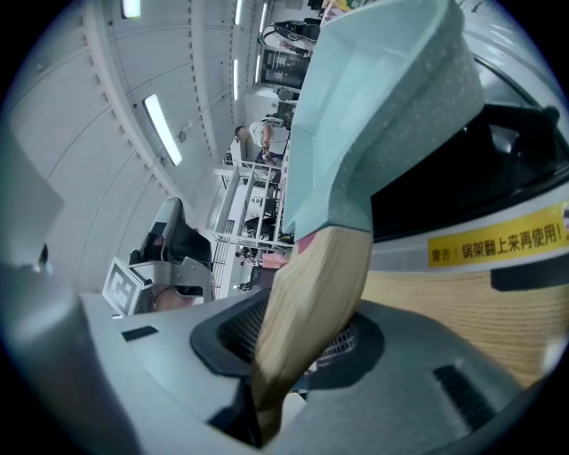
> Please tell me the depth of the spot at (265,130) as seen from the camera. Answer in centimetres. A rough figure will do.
174 centimetres
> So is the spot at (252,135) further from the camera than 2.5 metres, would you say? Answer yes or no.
no
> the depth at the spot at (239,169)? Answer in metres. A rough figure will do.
3.67 metres
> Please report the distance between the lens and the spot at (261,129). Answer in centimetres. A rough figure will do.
179 centimetres
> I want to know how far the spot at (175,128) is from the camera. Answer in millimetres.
1858 millimetres
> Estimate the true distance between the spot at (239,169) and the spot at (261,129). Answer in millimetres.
2122 millimetres
